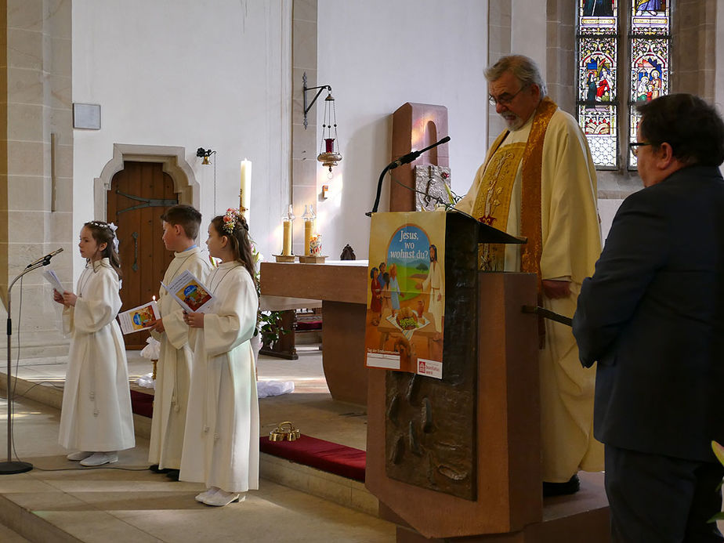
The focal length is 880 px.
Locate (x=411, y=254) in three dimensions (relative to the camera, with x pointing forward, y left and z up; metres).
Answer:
(3.06, -0.17, 0.06)

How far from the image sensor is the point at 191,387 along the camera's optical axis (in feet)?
14.7

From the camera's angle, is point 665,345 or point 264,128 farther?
point 264,128

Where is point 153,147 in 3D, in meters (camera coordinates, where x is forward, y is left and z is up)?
(9.62, 2.27, 1.35)

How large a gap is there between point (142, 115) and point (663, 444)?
8.27 m

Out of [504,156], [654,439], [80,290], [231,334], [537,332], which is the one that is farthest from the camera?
[80,290]

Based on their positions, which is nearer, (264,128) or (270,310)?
(270,310)

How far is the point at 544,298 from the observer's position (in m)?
3.41

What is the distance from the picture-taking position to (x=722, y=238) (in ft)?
7.27

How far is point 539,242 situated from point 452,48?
8741mm

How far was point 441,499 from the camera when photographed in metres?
3.02

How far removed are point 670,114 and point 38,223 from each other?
26.1 ft

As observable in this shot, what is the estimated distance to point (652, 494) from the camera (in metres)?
2.19

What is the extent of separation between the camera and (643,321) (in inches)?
87.7

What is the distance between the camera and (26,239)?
8.98 m

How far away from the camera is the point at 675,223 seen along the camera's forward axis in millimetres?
2178

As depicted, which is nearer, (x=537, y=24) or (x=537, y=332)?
(x=537, y=332)

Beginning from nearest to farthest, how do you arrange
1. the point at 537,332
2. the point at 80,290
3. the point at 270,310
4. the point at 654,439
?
the point at 654,439
the point at 537,332
the point at 80,290
the point at 270,310

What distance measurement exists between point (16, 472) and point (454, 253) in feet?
11.2

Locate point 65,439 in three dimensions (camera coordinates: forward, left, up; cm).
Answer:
(531, 179, -102)

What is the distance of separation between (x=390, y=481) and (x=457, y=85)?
30.0 feet

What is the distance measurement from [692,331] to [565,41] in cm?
1085

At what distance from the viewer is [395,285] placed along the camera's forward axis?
3.12m
